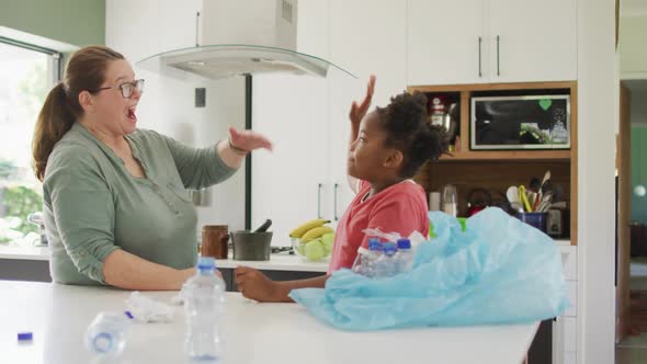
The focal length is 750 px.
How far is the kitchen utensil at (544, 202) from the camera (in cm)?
386.1
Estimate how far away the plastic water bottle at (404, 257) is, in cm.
142.0
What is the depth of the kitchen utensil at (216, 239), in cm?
313.9
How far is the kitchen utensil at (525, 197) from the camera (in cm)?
391.4
